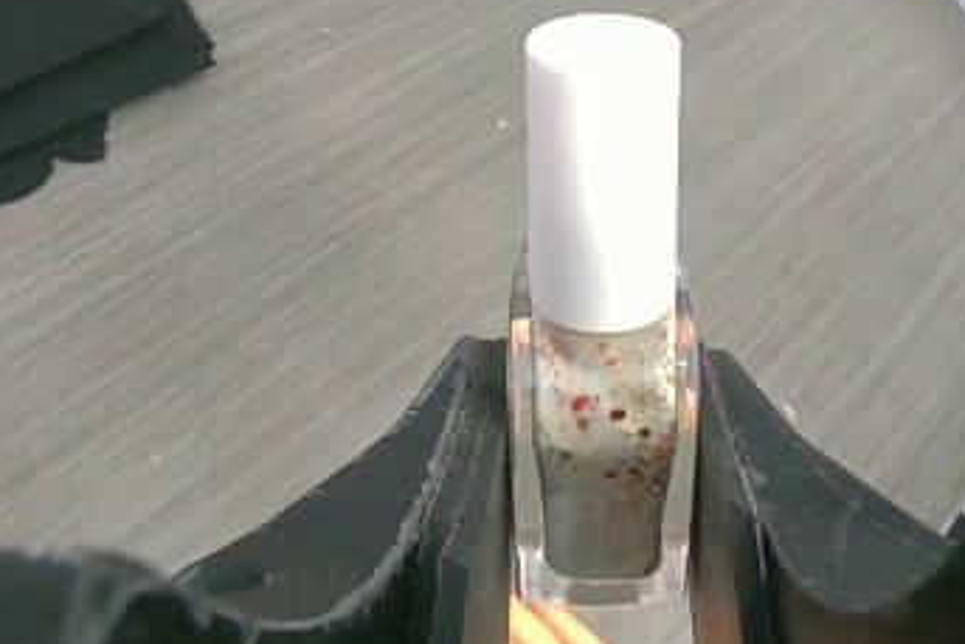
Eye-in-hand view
> Figure out the length of the white cap.
3.2 cm
> Before I do anything, I need to know how wide the white cap is.
1.5 cm
